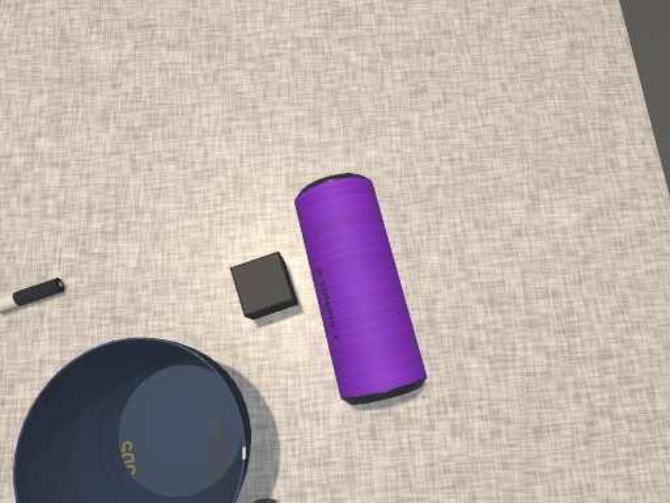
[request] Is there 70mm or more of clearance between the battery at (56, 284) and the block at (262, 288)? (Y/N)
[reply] Y.
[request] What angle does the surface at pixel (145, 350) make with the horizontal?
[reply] ~78°.
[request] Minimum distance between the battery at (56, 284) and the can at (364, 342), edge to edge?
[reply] ~168mm.
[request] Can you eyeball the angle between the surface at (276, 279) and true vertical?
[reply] ~90°.
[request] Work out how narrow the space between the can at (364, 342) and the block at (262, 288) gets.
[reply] ~13mm.
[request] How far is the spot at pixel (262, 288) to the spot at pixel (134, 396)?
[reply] ~112mm.
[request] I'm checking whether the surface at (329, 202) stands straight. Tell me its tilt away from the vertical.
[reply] ~77°.
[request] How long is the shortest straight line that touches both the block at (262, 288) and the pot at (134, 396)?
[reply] ~31mm.
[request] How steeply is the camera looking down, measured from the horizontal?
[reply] ~77°.
